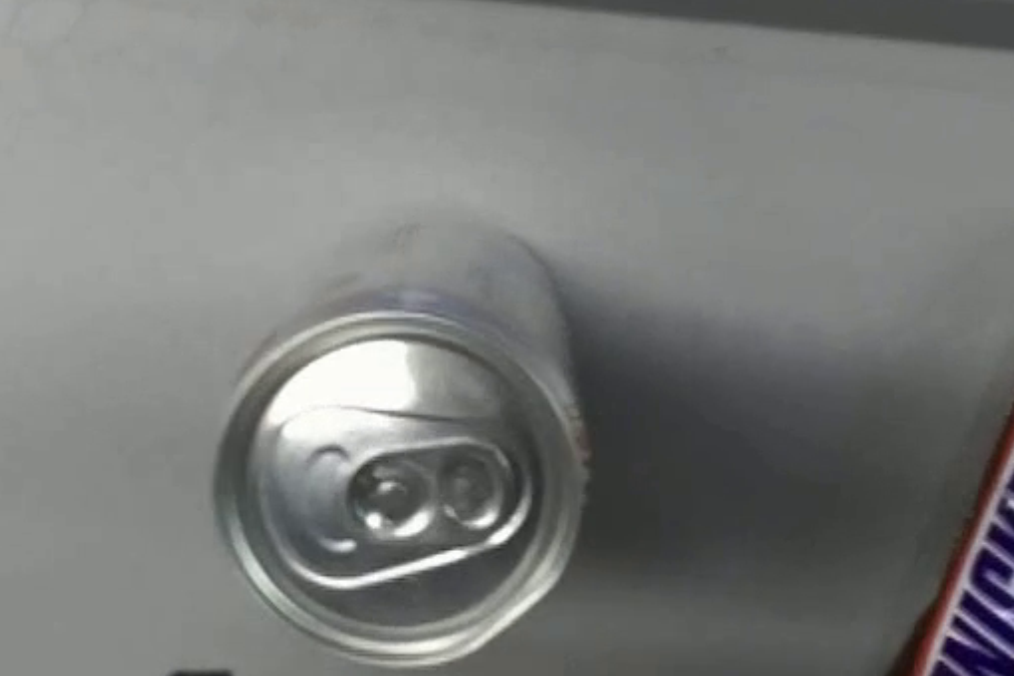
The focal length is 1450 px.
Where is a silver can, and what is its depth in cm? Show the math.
Position in the image: (407, 441)
Endpoints: (286, 326), (559, 571)
Apparent size = sqrt((559 - 286)**2 + (571 - 326)**2) = 367 px
Physical size ~ 5.3 cm
Depth = focal length * physical size / apparent size = 1450 * 5.3 / 367 = 20.9 cm
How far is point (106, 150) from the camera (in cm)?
30.3
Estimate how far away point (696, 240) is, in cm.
29.8
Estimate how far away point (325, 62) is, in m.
0.293
